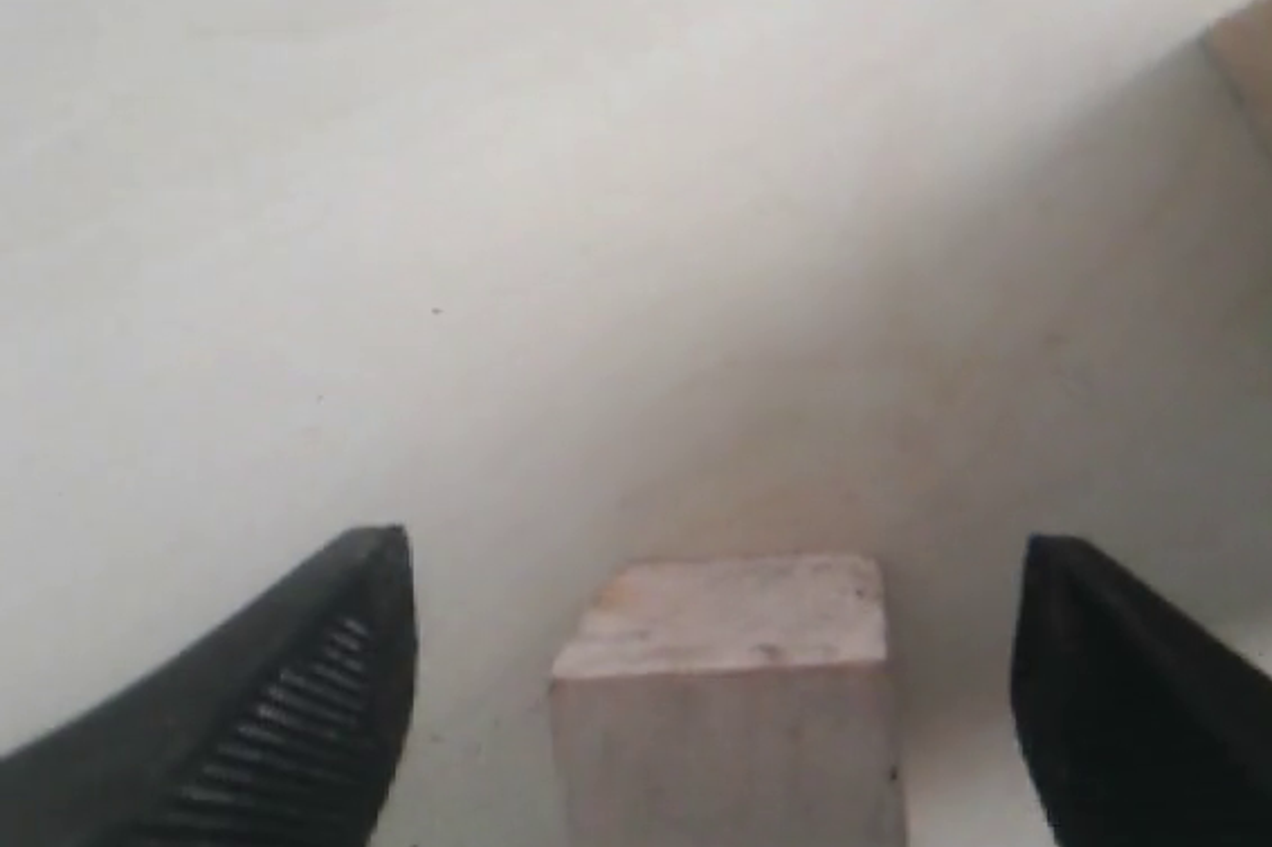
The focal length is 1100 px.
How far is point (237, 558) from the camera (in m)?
0.172
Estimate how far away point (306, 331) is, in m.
0.168
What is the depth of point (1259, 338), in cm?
14.9
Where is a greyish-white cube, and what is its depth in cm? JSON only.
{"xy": [722, 695], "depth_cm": 12.3}
